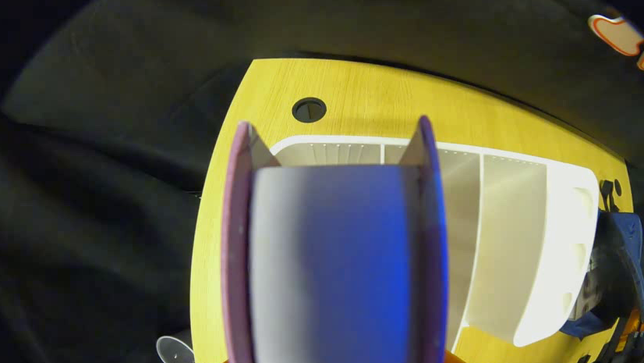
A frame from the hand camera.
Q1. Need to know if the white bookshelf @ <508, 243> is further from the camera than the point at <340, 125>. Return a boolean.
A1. false

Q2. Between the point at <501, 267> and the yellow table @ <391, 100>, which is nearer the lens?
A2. point at <501, 267>

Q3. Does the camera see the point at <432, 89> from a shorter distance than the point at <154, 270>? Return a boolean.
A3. true

